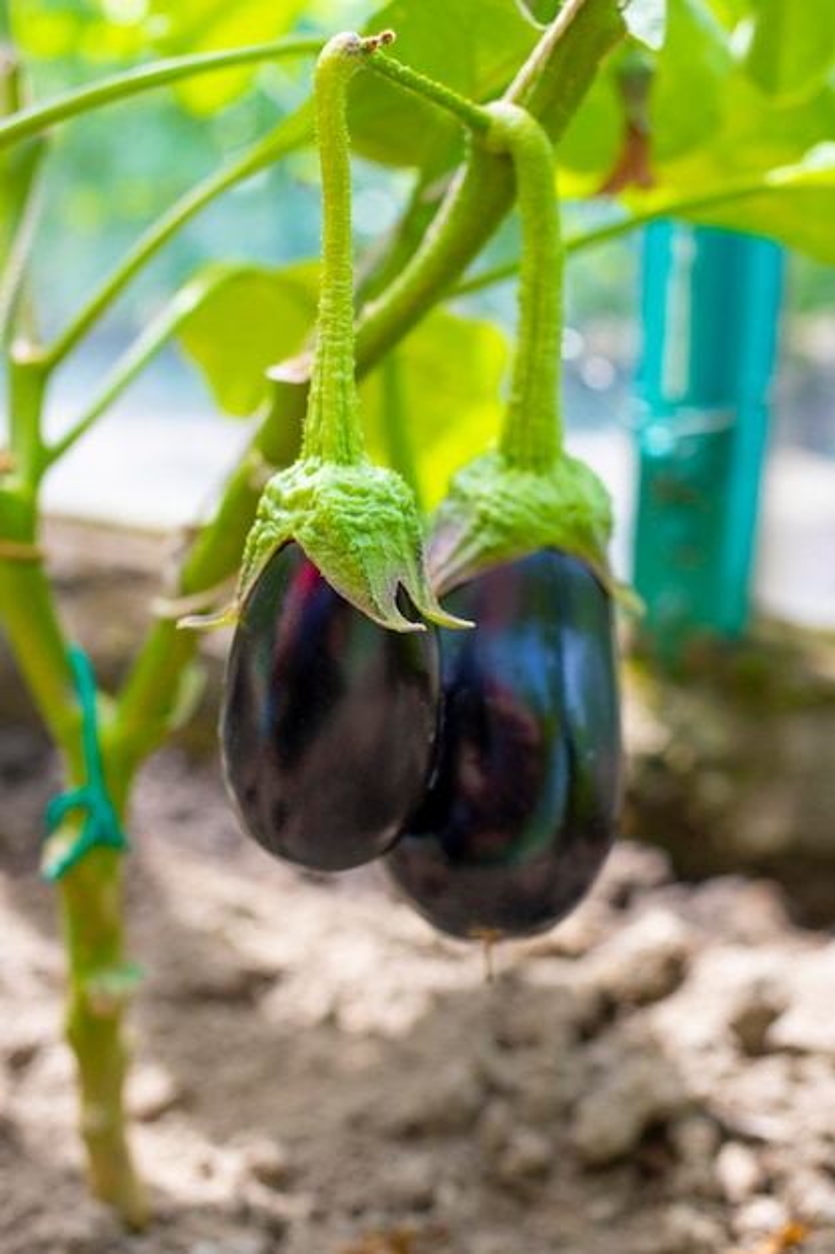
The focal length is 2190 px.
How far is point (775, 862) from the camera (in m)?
0.900
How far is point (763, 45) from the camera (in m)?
0.594
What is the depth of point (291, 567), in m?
0.477
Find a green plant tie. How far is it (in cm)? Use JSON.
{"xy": [91, 790], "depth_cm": 62.2}
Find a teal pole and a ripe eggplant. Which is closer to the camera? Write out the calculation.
Teal pole: pixel (701, 427), depth ≈ 94.7 cm
Ripe eggplant: pixel (519, 754), depth ≈ 52.0 cm
Depths: 52.0 < 94.7
Answer: ripe eggplant
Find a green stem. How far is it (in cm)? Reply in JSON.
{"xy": [335, 269], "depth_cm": 44.9}
